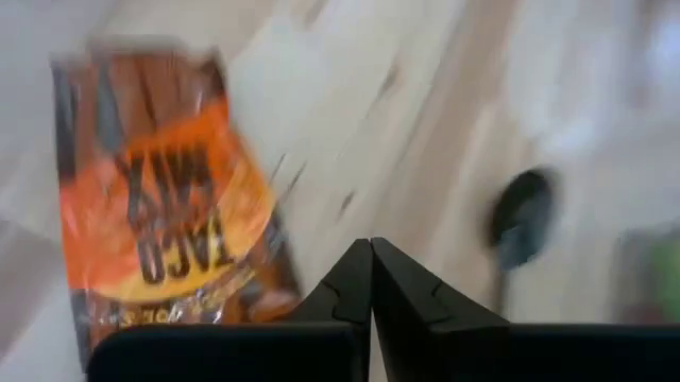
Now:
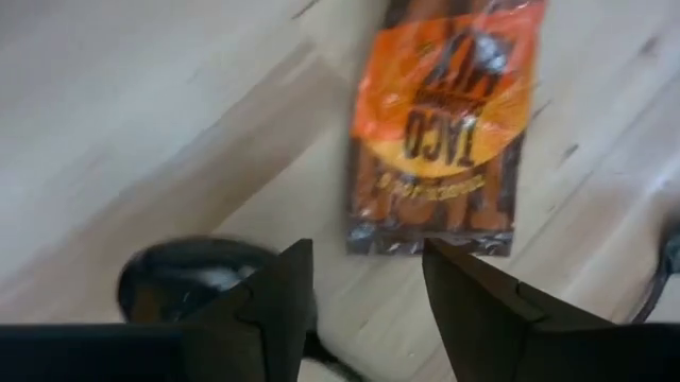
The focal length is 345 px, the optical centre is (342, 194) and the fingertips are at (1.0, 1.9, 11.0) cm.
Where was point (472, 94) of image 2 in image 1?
[193, 202]
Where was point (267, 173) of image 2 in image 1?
out of view
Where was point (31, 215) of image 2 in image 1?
out of view
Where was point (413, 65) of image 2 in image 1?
[110, 203]
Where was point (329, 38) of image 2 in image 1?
[26, 208]
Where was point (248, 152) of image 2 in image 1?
out of view
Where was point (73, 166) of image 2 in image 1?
out of view
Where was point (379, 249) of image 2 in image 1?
out of view
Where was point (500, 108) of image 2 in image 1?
[235, 200]
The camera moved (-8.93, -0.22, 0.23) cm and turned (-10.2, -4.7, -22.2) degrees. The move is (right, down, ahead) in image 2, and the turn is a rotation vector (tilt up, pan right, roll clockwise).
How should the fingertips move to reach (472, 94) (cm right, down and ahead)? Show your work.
In image 1: (193, 202)
Lens distortion: small
Corrected for the turn = (193, 202) rotated by (10.2, 4.7, 22.2) degrees = (241, 91)
Parallax in x = 241 − 472 = -231 px
Pixels from centre = 241 − 342 = -101 px
Depth = (focal length × move right − pixels from centre × move ahead) / parallax = (345 × (-8.93) − (-101) × 0.23) / (-231) = (-3080.85 − (-23.23)) / (-231) = -3057.62 / (-231) = 13.2 cm
Right of the camera = (x − centre x) × depth / focal length = (472 − 342) × 13.2 / 345 = 5.0 cm
Down from the camera = (y − centre y) × depth / focal length = (94 − 194) × 13.2 / 345 = -3.8 cm
From the fingertips = (right, down, depth) − fingertips = (5.0, -3.8, 13.2) − (1.0, 1.9, 11.0) = (4.0, -5.7, 2.2) cm
Would the fingertips close on that exact spot? no
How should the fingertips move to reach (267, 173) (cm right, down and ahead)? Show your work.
In image 1: out of view, so can't triangulate
Depth ≈ 12.0 cm
Right of the camera = (x − centre x) × depth / focal length = (267 − 342) × 12.0 / 345 = -2.6 cm
Down from the camera = (y − centre y) × depth / focal length = (173 − 194) × 12.0 / 345 = -0.7 cm
From the fingertips = (right, down, depth) − fingertips = (-2.6, -0.7, 12.0) − (1.0, 1.9, 11.0) = (-3.6, -2.6, 1.0) cm
Would the fingertips close on that exact spot? no
